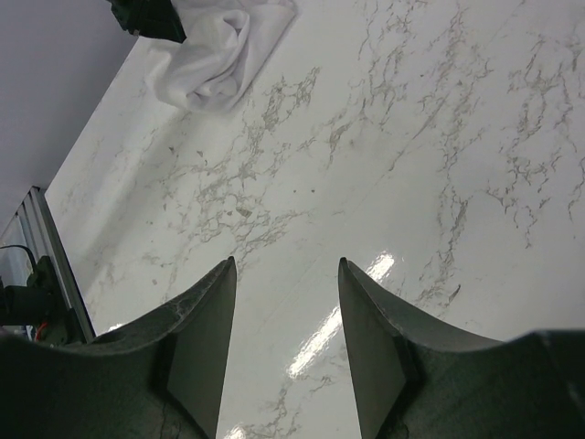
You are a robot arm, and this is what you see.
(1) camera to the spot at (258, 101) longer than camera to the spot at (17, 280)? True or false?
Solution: false
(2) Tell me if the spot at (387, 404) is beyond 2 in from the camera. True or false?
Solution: true
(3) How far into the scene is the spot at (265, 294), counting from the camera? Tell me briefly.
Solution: In camera coordinates, the spot at (265, 294) has a depth of 14.8 in.
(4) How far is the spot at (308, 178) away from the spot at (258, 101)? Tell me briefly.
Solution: distance from the spot at (308, 178) to the spot at (258, 101) is roughly 5.5 in
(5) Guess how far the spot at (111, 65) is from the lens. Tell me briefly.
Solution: The spot at (111, 65) has a depth from the camera of 28.4 in.
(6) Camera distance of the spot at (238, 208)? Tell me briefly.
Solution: The depth of the spot at (238, 208) is 16.8 in.
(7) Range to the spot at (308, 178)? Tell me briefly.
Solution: From where the picture was taken, the spot at (308, 178) is about 15.0 in away.
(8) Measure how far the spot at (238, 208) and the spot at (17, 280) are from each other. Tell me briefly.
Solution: Straight-line distance, the spot at (238, 208) to the spot at (17, 280): 22.1 in.
